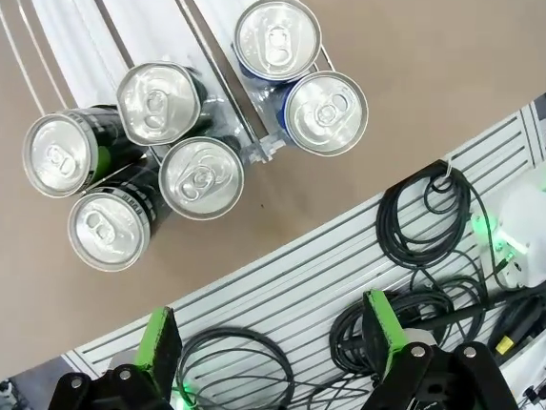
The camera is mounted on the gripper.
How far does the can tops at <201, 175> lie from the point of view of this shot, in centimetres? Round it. Maybe 20 centimetres.
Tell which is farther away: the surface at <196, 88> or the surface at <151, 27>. The farther one is the surface at <151, 27>.
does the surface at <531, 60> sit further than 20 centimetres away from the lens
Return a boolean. True
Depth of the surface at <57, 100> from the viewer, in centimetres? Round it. The surface at <57, 100> sits about 30 centimetres away.
